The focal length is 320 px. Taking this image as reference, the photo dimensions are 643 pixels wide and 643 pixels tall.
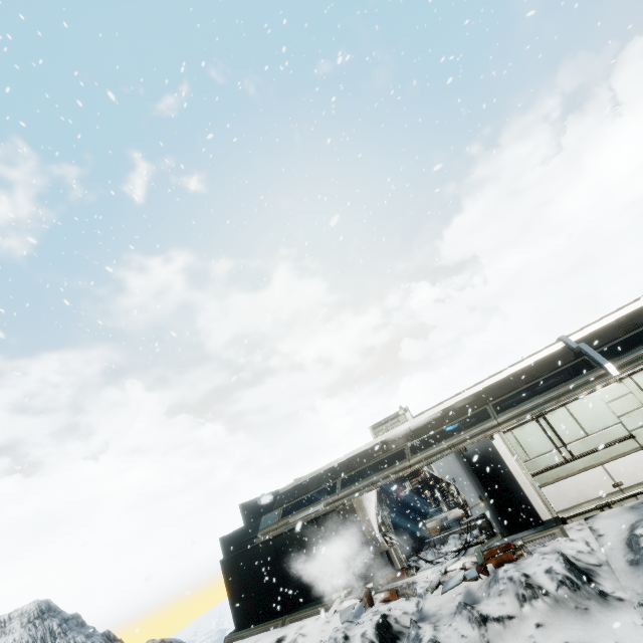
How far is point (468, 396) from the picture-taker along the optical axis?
14008mm

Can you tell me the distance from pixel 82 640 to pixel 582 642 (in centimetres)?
1816

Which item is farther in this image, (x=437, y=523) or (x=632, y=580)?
(x=437, y=523)

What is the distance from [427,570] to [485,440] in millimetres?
4618

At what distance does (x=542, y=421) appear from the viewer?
10.2m

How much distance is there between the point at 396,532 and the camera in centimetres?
1783

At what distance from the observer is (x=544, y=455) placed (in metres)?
10.0

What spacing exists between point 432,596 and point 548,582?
371 centimetres

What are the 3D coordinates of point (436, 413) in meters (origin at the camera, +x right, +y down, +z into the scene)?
(5.20, 4.15, 14.52)

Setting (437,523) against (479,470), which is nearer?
(479,470)

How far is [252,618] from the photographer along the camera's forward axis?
46.2 feet

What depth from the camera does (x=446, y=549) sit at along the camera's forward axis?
11.3m

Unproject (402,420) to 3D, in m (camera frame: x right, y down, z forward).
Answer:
(4.55, 5.57, 18.09)

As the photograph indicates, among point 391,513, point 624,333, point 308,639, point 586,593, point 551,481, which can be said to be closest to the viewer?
point 586,593

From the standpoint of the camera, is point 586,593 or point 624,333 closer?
point 586,593

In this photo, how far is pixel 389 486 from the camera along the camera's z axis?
71.3ft

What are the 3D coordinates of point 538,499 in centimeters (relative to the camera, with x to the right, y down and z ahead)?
(674, 556, 1002)

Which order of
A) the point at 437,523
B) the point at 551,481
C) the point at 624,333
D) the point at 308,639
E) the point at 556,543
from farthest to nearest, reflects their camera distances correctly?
the point at 437,523 → the point at 624,333 → the point at 308,639 → the point at 551,481 → the point at 556,543

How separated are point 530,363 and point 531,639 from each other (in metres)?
9.48

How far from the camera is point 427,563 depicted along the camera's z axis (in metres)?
11.1

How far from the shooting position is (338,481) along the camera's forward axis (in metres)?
14.4

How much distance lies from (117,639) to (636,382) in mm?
23085

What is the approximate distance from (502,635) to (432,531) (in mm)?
10141
